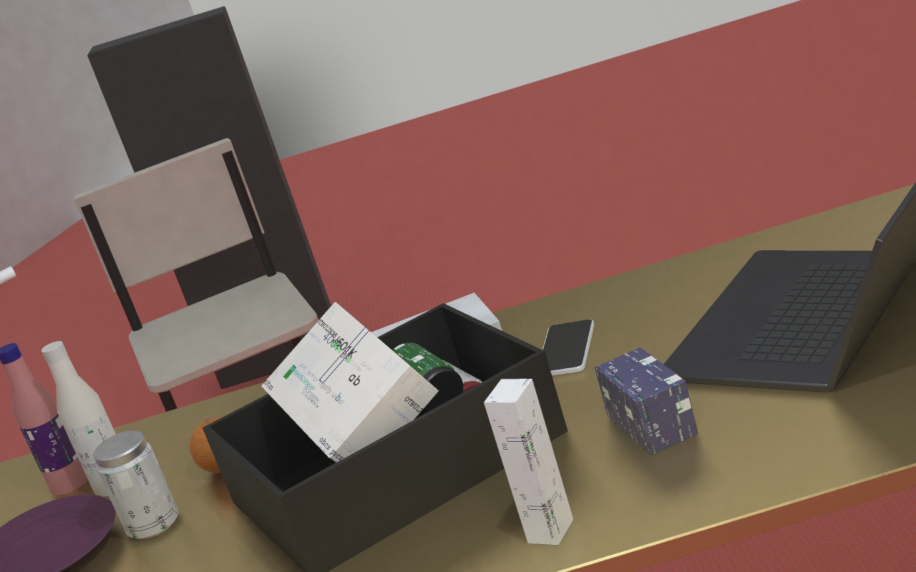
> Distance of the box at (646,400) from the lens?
about 1.62 m
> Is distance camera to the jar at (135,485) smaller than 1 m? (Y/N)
N
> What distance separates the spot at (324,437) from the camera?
about 1.64 m
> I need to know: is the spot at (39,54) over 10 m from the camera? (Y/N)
N
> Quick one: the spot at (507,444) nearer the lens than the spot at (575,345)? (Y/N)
Y
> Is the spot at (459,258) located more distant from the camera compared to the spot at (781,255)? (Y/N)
Y
